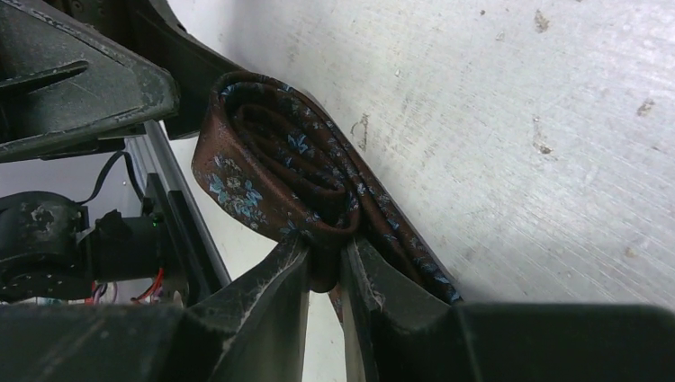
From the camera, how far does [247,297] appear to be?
8.2 centimetres

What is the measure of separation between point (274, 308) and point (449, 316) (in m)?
0.046

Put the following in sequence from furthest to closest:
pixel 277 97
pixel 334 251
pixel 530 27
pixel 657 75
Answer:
pixel 277 97 → pixel 334 251 → pixel 530 27 → pixel 657 75

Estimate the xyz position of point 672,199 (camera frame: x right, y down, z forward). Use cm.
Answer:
(6.7, 0.2, 7.8)

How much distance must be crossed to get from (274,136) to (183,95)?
0.308 ft

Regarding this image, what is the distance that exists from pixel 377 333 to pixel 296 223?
7.3cm

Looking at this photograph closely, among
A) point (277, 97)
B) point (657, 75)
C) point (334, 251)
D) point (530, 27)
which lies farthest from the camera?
point (277, 97)

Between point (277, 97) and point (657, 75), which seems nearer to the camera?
point (657, 75)

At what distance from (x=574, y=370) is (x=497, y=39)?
0.099m

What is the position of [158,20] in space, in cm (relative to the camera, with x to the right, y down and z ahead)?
(-10.2, -9.7, 22.0)

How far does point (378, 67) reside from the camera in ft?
0.485

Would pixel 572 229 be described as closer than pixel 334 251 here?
Yes

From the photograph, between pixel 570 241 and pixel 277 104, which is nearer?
pixel 570 241

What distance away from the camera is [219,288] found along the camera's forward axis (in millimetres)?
295

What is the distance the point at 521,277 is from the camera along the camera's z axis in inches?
4.06

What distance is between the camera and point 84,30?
134mm

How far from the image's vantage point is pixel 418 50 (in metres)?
0.132

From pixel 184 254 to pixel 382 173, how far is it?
25.0cm

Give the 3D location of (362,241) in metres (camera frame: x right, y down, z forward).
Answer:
(0.008, 0.016, 0.127)

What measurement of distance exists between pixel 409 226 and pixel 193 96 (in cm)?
15.2

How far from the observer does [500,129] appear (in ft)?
0.353

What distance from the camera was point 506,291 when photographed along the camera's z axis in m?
0.107

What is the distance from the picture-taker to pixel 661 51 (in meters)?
0.079
